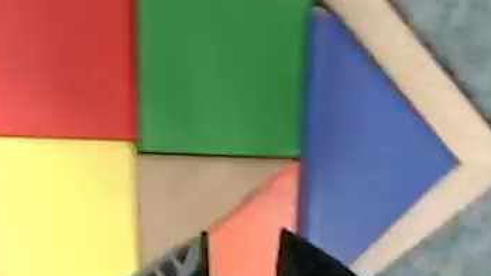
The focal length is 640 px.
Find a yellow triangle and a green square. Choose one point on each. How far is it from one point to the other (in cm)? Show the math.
Yellow triangle: at (38, 211), depth ≈ 14.6 cm
Green square: at (223, 47), depth ≈ 13.0 cm
Difference across the image ≈ 5.5 cm
Depth difference = 14.6 - 13.0 = 1.6 cm
Straight-line distance = √(difference across the image² + depth difference²) = √(5.5² + 1.6²) = 5.7 cm
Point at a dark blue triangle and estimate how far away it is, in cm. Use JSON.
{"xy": [373, 155], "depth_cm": 13.8}
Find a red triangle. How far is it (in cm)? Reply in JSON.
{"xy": [16, 47], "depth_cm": 13.0}
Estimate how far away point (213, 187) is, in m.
0.14
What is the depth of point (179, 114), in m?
0.14
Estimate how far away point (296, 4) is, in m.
0.13
